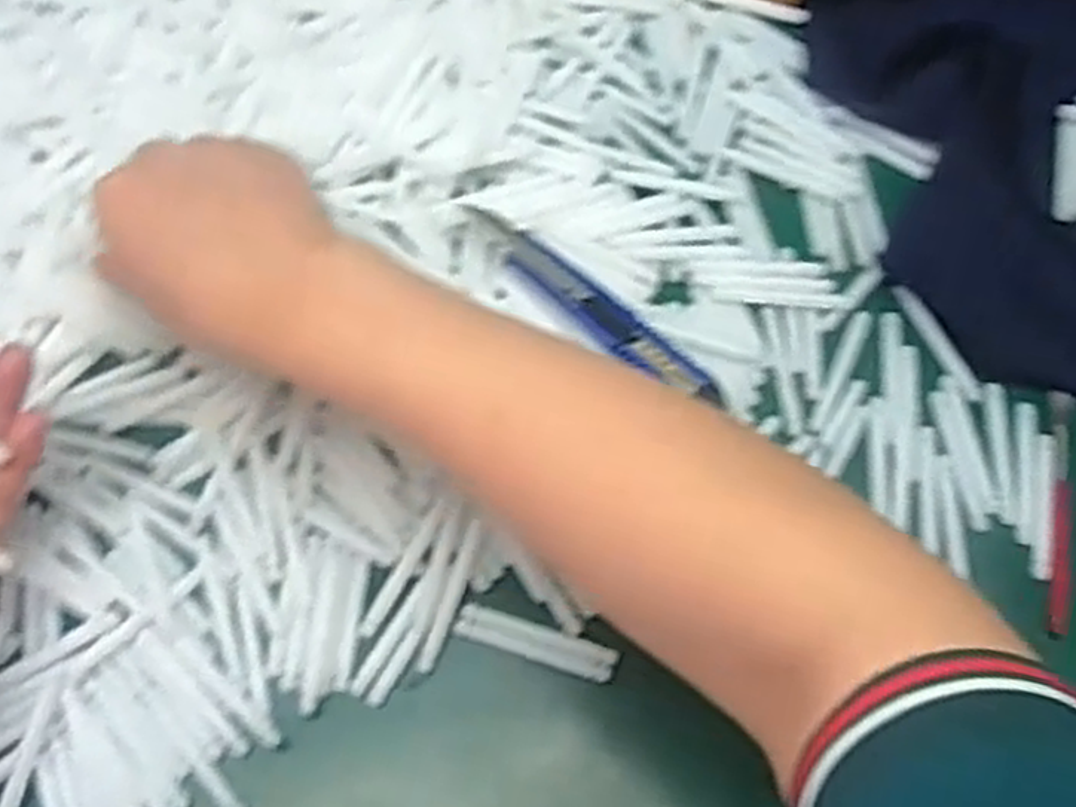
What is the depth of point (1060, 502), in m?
0.436
